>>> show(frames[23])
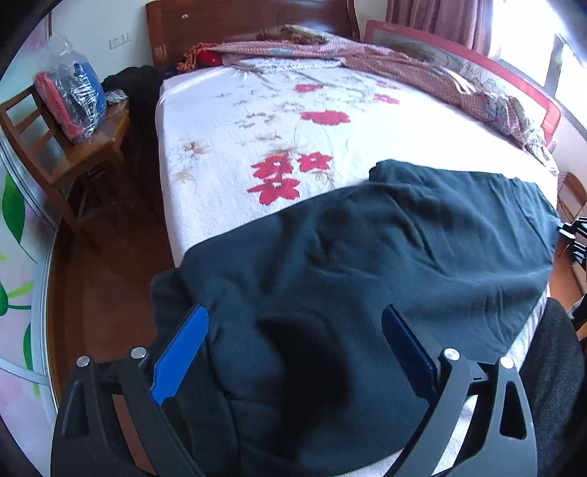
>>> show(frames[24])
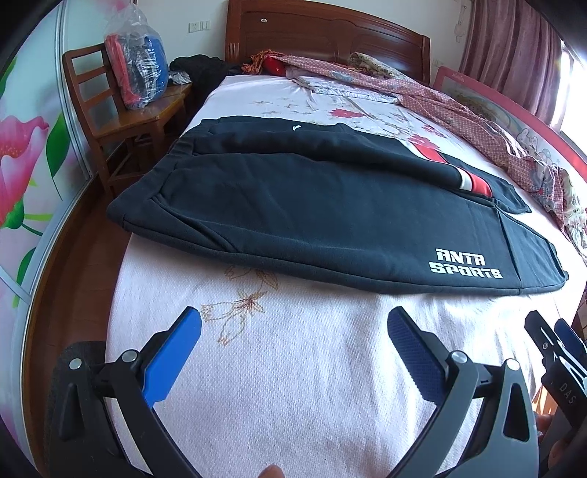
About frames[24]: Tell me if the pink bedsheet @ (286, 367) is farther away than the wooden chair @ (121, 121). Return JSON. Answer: {"result": false}
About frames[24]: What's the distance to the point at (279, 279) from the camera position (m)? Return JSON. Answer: {"result_m": 0.187}
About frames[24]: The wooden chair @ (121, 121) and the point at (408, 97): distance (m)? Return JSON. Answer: {"result_m": 1.269}
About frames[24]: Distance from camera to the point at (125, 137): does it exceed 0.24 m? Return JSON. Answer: {"result": true}
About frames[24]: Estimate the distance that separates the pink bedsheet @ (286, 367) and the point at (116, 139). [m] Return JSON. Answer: {"result_m": 0.944}
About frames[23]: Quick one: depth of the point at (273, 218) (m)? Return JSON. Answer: {"result_m": 0.189}
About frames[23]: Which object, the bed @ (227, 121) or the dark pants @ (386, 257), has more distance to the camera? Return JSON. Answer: {"result": "bed"}
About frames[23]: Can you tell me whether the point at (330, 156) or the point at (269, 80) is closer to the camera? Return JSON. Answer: {"result": "point at (330, 156)"}
